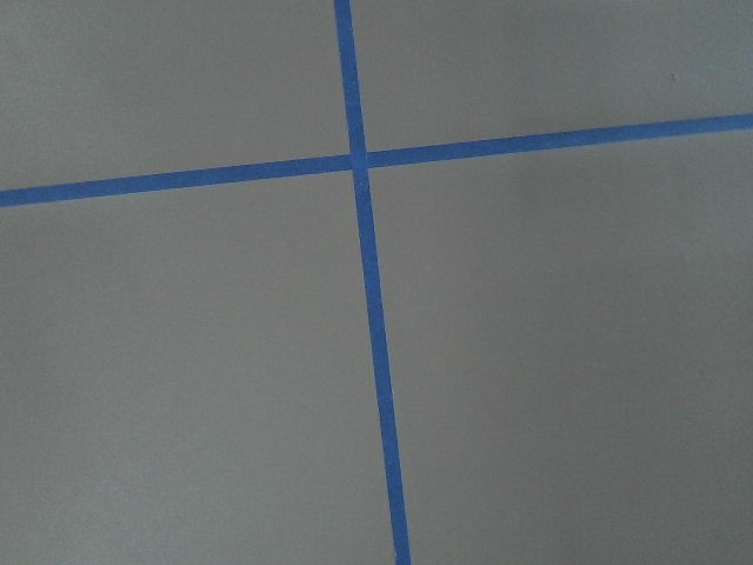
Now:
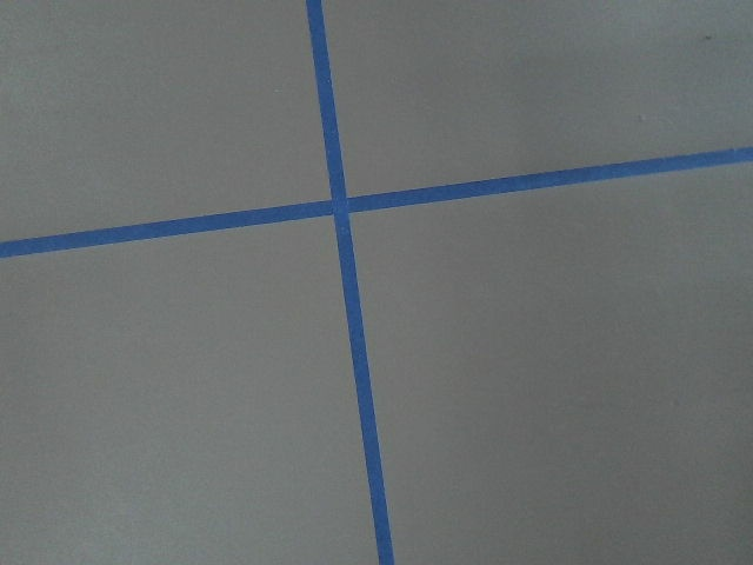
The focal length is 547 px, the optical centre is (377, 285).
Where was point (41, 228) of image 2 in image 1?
[47, 177]
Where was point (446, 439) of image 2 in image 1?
[463, 406]
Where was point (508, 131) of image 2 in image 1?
[536, 86]
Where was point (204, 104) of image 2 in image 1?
[218, 50]
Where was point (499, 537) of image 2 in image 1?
[515, 508]
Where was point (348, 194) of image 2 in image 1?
[368, 149]
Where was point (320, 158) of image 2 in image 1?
[339, 110]
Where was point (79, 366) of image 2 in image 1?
[84, 322]
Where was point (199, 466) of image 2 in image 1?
[207, 428]
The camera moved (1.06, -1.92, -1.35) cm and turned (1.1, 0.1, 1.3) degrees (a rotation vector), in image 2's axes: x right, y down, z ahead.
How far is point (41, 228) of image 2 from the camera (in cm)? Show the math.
Same point in image 1: (47, 177)
Lens distortion: small
Without the rotation = (47, 177) rotated by (-1.1, -0.1, -1.3) degrees = (45, 195)
Shift in y = 195 - 228 = -33 px
Pixels from centre = 195 - 285 = -90 px
Depth = (focal length * move down - pixels from centre * move ahead) / shift = (547 * (-1.92) - (-90) * (-1.35)) / (-33) = (-1050.24 - 121.5) / (-33) = -1171.74 / (-33) = 35.5 cm
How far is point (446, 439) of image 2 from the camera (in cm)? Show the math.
Same point in image 1: (463, 406)
Lens distortion: small
Without the rotation = (463, 406) rotated by (-1.1, -0.1, -1.3) degrees = (465, 415)
Shift in y = 415 - 439 = -24 px
Pixels from centre = 415 - 285 = 130 px
Depth = (focal length * move down - pixels from centre * move ahead) / shift = (547 * (-1.92) - 130 * (-1.35)) / (-24) = (-1050.24 - (-175.5)) / (-24) = -874.74 / (-24) = 36.4 cm
